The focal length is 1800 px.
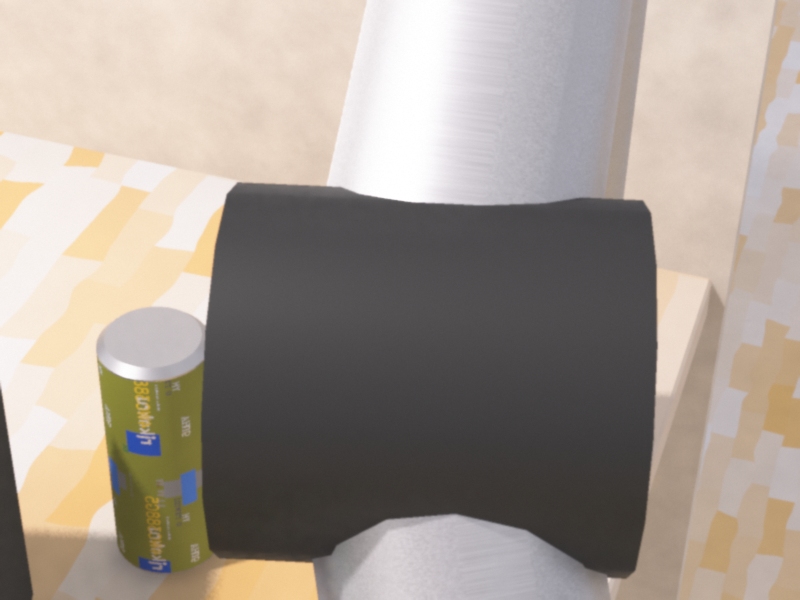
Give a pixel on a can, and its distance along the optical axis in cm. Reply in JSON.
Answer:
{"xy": [155, 436], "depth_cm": 83.5}

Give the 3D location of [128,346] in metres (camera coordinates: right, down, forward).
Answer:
(-0.124, 0.021, 0.826)

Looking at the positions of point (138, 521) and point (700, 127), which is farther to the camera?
point (700, 127)

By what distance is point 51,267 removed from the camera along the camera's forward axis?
1.09m

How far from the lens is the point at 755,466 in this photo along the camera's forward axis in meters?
2.04

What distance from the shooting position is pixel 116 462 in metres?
0.86

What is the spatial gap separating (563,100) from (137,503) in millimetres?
521

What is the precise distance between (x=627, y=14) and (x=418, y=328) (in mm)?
114

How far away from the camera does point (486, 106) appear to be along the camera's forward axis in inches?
15.03

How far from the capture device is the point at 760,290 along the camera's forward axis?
229.3cm

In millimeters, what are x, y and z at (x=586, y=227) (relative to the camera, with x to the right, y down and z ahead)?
(38, -15, 365)

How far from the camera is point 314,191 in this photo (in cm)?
38.1

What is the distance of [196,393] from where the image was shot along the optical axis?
832mm

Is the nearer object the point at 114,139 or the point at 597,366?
the point at 597,366

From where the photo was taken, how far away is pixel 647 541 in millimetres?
1243

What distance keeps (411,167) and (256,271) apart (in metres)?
0.04

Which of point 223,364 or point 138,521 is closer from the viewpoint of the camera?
point 223,364

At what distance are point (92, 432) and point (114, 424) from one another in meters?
0.14
